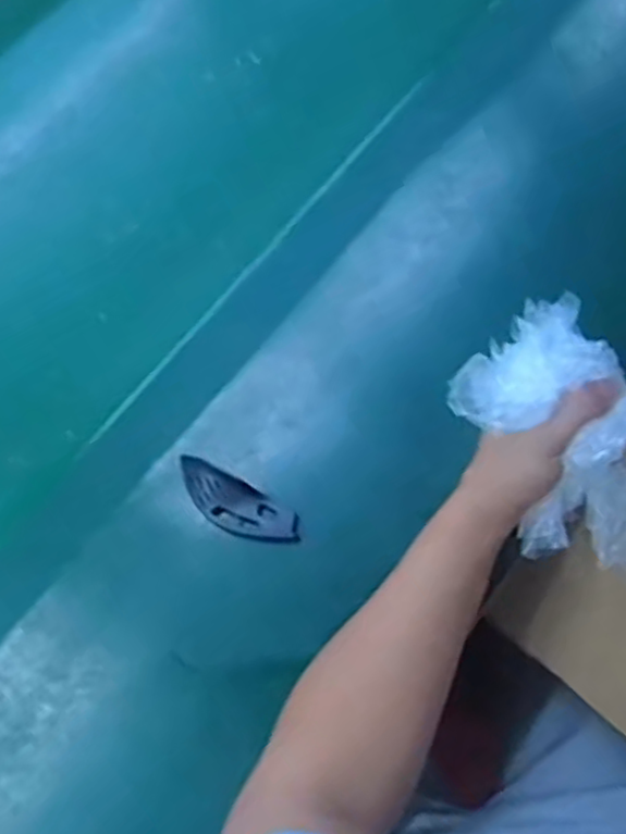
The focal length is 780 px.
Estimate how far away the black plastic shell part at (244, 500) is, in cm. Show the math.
Edge pixels: (181, 469), (299, 540)
True size ≈ 9.8 cm
Apparent size = √((299 − 181)² + (540 − 469)²) = 138 px
Distance from the camera = focal length × true size / apparent size = 780 × 9.8 / 138 = 55.4 cm
